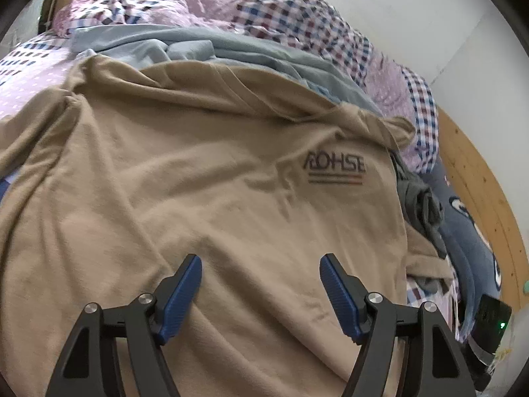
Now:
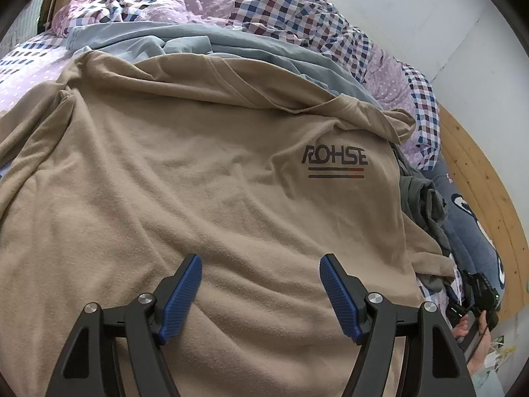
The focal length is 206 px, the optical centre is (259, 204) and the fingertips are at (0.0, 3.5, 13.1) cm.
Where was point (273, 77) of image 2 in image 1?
[277, 86]
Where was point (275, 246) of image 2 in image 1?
[275, 248]
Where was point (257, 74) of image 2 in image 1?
[261, 83]
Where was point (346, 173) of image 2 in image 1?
[345, 179]
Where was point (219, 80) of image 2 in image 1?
[224, 88]
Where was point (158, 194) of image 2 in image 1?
[162, 200]
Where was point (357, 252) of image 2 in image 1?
[356, 256]
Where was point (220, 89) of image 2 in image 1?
[225, 97]
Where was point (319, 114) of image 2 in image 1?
[320, 122]
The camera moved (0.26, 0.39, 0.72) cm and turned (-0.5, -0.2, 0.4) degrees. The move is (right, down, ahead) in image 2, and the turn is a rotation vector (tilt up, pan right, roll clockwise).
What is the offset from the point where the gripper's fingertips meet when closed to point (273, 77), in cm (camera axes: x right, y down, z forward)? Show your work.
In image 1: (277, 86)
Lens distortion: too large to triangulate
Estimated depth ~ 20.4 cm
Right of the camera ~ 1.7 cm
Down from the camera ~ -14.7 cm
From the fingertips = (right, down, depth) - fingertips = (1.7, -14.7, 20.4) - (0.0, 3.5, 13.1) = (1.7, -18.2, 7.3) cm
If I closed now, would that point be between the fingertips? no
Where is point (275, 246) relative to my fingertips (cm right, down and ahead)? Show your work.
In image 1: (275, 248)
Lens distortion: small
Corrected for the turn = (275, 248) rotated by (0.5, 0.2, -0.4) degrees = (276, 246)
Disparity in x = 276 - 275 = 1 px, too small to triangulate
Estimated depth ~ 15.8 cm
Right of the camera = (x - centre x) * depth / focal length = (275 - 259) * 15.8 / 206 = 1.2 cm
Down from the camera = (y - centre y) * depth / focal length = (246 - 204) * 15.8 / 206 = 3.2 cm
From the fingertips = (right, down, depth) - fingertips = (1.2, 3.2, 15.8) - (0.0, 3.5, 13.1) = (1.2, -0.3, 2.7) cm
If I closed now, would that point be between the fingertips? no
